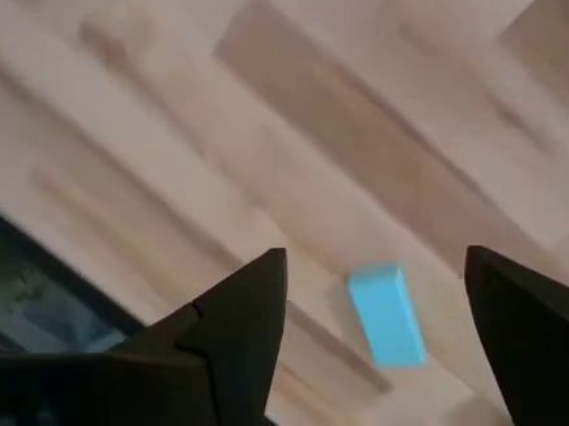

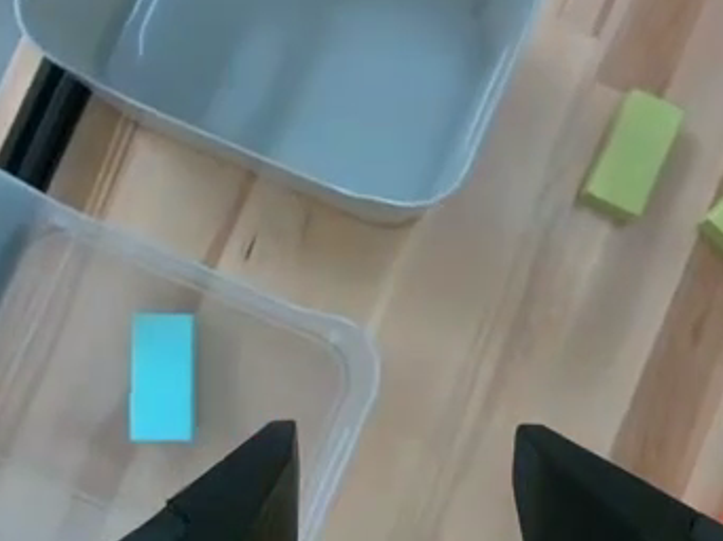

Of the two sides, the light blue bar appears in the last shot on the left.
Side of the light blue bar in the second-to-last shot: right.
